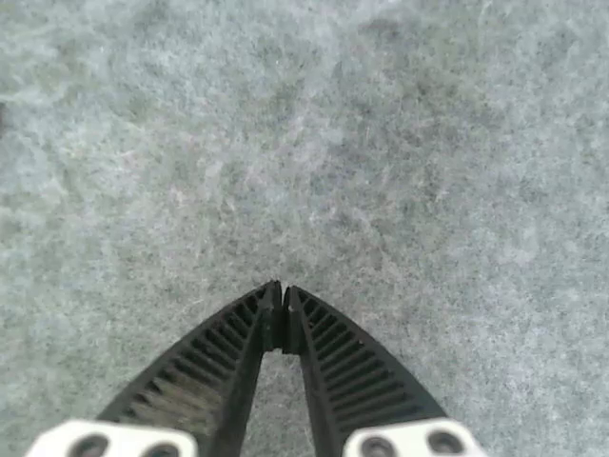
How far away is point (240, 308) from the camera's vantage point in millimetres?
114

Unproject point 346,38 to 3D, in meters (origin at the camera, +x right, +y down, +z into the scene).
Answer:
(0.011, -0.063, 0.141)

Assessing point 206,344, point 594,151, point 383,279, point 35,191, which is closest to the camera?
point 206,344

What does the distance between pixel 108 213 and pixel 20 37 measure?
0.055 metres

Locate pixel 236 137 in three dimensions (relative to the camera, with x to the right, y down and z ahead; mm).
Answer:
(-24, -28, 132)

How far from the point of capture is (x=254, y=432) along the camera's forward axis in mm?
128

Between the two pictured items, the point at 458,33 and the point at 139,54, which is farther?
the point at 458,33

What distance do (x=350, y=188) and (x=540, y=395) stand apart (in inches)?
3.91

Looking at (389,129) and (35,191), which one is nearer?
(35,191)

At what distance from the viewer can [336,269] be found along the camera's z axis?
0.137 metres

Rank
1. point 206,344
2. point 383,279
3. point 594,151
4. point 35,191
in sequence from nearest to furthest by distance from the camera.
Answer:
point 206,344, point 35,191, point 383,279, point 594,151

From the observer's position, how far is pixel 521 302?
0.152 metres

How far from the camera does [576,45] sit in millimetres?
161

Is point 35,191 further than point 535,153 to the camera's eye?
No

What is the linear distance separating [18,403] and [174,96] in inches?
3.78

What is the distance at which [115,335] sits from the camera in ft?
0.401

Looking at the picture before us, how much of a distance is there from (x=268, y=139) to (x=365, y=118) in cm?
3.3

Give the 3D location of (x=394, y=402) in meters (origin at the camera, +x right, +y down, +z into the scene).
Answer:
(0.016, 0.034, 0.084)

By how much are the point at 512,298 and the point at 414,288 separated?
3.7cm

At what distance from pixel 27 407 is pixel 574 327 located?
17.7cm

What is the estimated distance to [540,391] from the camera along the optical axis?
0.151 meters

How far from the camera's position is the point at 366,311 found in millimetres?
139

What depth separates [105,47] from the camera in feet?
0.410
